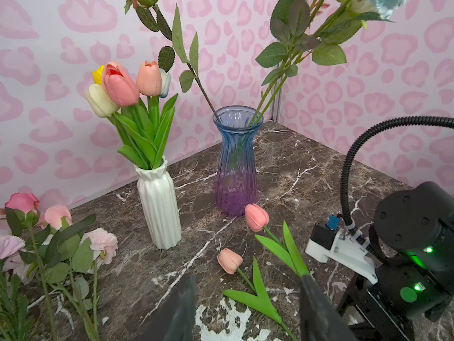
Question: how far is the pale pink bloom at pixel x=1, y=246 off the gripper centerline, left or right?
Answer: 367 mm to the left to line up with the pale pink bloom at pixel x=1, y=246.

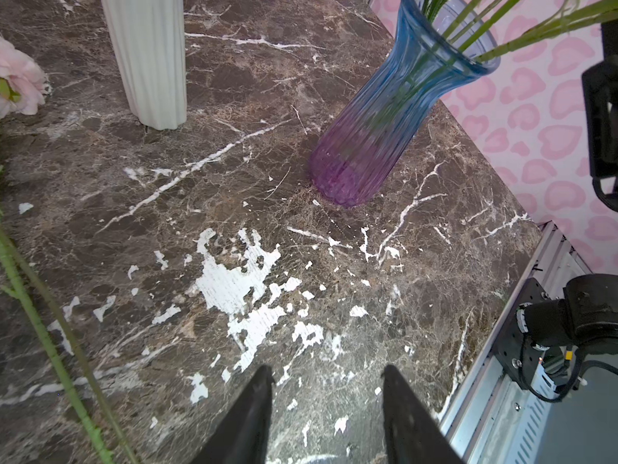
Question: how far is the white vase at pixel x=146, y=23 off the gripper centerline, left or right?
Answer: 147 mm to the left to line up with the white vase at pixel x=146, y=23.

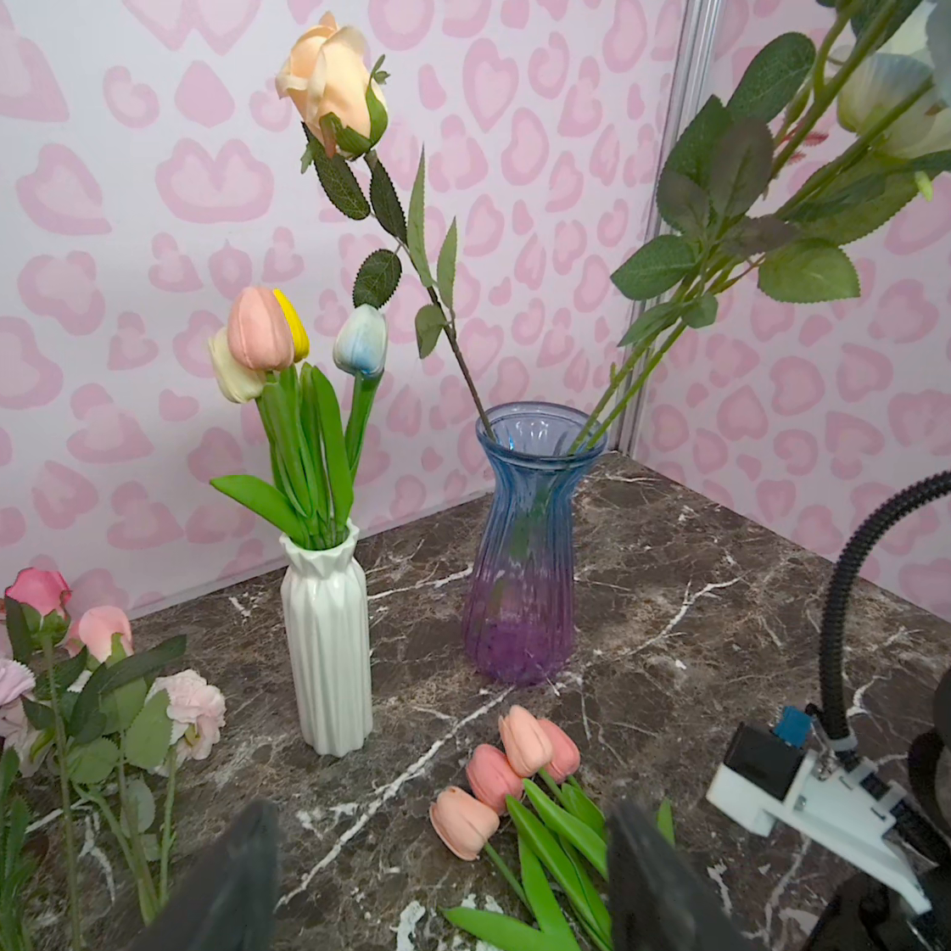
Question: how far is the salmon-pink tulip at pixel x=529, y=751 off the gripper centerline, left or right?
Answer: 63 mm to the right to line up with the salmon-pink tulip at pixel x=529, y=751.

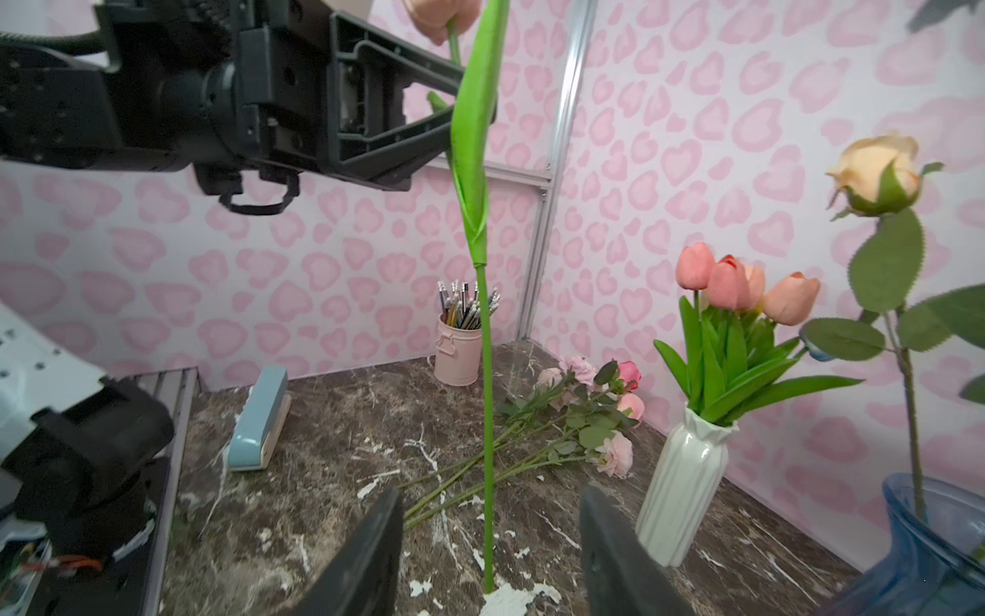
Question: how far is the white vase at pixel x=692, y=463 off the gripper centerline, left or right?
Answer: 213 mm to the right to line up with the white vase at pixel x=692, y=463.

